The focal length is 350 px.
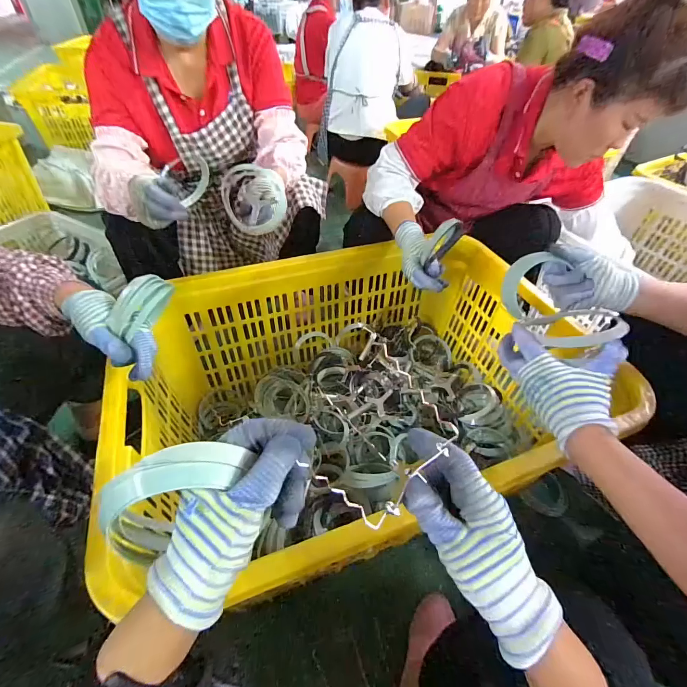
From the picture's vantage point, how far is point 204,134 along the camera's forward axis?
0.849m

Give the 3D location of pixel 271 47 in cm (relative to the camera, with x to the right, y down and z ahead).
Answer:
(-16.6, -68.2, 81.5)

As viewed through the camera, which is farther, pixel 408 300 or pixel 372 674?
pixel 408 300

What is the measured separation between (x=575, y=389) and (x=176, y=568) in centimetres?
41.8

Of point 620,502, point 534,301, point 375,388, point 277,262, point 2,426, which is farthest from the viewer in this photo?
point 375,388

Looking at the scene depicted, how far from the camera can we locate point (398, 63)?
169.2 centimetres

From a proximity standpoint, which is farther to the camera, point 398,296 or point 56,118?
point 56,118

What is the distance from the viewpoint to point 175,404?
0.781 metres

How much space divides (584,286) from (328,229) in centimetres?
124.1

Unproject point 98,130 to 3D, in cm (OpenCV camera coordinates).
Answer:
(-53.5, -46.7, 77.4)

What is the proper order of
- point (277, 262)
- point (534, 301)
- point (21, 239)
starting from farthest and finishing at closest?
point (21, 239), point (277, 262), point (534, 301)

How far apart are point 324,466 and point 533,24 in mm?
2308

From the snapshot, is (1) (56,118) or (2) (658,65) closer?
(2) (658,65)

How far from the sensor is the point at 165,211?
0.602 meters

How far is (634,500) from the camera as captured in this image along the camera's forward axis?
1.138 ft

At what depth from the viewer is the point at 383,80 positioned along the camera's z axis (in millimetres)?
1643

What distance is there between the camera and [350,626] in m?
0.644

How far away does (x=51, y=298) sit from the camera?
1.640 feet

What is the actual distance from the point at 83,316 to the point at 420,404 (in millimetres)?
688

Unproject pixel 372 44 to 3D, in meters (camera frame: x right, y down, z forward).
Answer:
(0.126, -1.292, 1.532)

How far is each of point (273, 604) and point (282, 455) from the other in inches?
23.20

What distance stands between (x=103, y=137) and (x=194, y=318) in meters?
0.443

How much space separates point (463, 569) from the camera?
26.1cm
